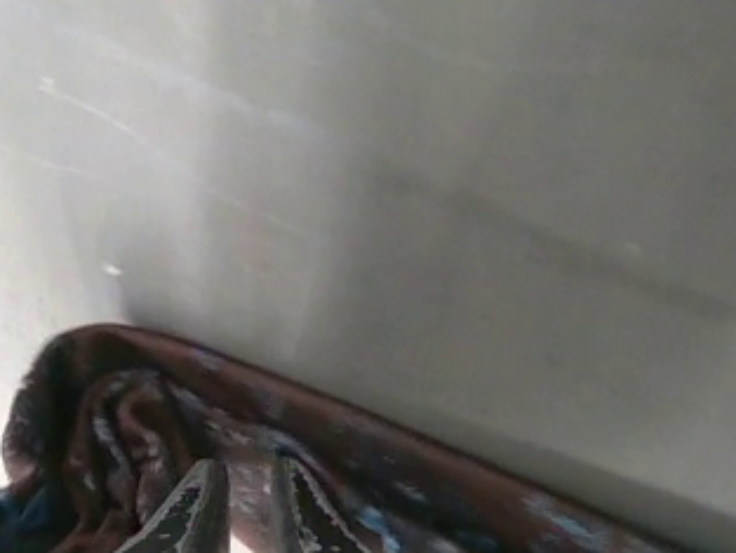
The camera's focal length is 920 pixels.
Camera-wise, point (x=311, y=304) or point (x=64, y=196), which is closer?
point (x=311, y=304)
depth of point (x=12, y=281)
17.6 cm
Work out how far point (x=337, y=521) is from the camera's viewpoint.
11.1 cm
